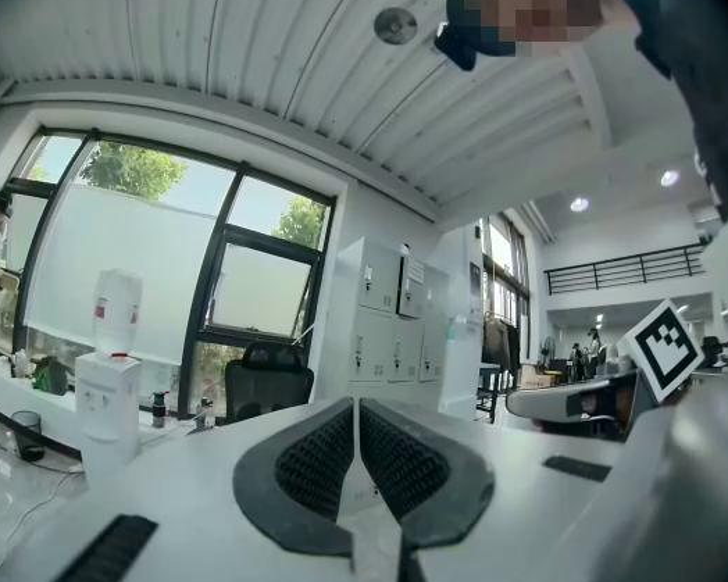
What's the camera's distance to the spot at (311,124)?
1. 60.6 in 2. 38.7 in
1.
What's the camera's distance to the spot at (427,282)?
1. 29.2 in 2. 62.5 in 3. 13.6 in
2.
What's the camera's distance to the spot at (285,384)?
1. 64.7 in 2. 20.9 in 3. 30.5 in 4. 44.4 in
4.
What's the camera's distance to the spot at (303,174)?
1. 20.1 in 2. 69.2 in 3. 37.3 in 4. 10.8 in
2.
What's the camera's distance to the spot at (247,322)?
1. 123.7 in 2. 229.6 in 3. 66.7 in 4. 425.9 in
3.
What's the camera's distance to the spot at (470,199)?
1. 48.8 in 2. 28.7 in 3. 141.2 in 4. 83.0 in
4.
